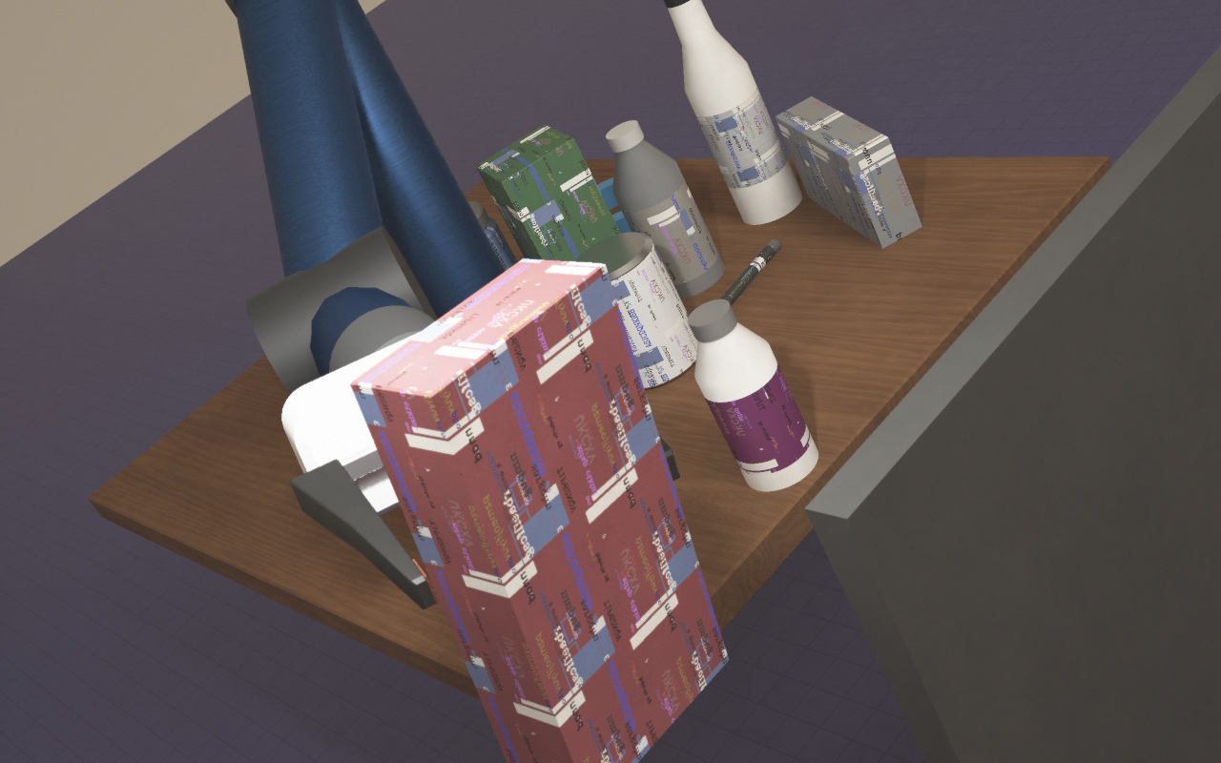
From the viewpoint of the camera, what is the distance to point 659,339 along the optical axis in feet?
3.799

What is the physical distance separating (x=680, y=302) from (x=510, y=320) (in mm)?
713

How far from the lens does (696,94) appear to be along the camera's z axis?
128.6 centimetres

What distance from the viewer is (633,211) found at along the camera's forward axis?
1.252 meters

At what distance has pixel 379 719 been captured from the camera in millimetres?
2057

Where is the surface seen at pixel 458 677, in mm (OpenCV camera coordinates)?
(-104, 202, 1000)

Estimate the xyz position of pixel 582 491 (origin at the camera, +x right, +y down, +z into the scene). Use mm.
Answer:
(-9, 37, 493)

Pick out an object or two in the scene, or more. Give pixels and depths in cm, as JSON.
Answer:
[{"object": "box", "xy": [849, 171], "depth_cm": 117.8}]

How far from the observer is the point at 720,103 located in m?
1.283

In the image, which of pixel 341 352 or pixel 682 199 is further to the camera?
pixel 682 199

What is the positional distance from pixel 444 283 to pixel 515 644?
1.478ft

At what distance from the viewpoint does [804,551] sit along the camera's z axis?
1.952 m

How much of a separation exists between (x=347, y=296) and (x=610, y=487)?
0.251 meters

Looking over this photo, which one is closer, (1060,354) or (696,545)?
(1060,354)

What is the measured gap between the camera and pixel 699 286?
4.211 ft

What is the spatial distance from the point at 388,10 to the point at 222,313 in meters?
2.488

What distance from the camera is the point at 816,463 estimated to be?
100.4 cm
